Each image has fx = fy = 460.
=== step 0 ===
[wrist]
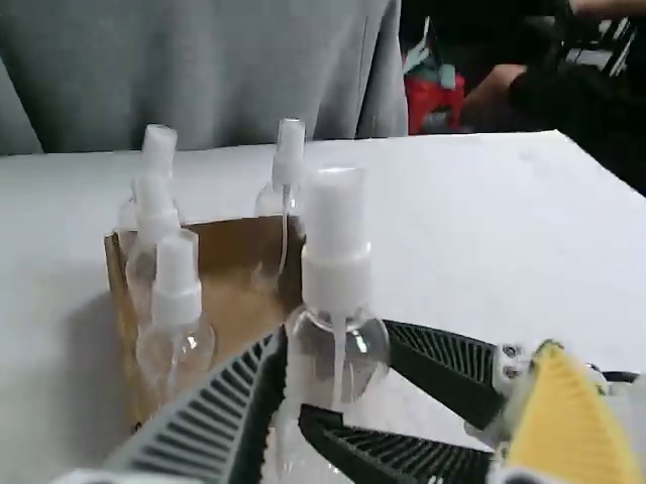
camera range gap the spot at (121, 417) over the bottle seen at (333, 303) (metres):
0.146
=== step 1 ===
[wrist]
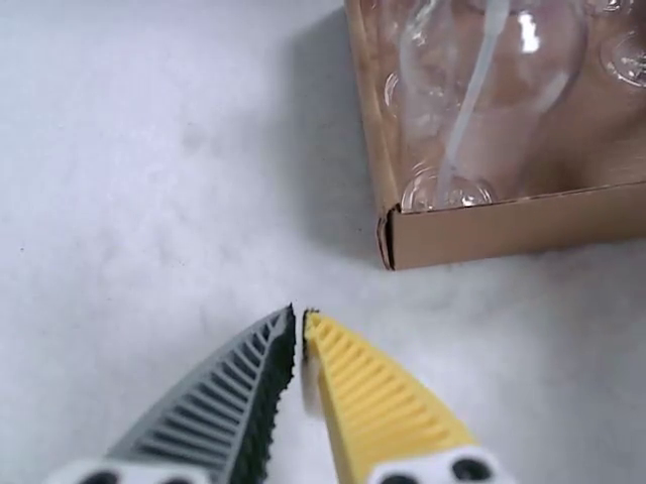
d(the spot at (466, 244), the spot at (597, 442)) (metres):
0.071
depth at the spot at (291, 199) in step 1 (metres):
0.178
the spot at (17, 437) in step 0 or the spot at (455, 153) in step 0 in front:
spot at (17, 437) in step 0
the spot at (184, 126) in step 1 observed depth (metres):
0.194
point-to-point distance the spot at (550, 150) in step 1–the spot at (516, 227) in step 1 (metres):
0.046
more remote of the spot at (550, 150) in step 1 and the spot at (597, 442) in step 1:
spot at (550, 150) in step 1
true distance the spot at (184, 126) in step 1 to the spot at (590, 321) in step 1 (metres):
0.169
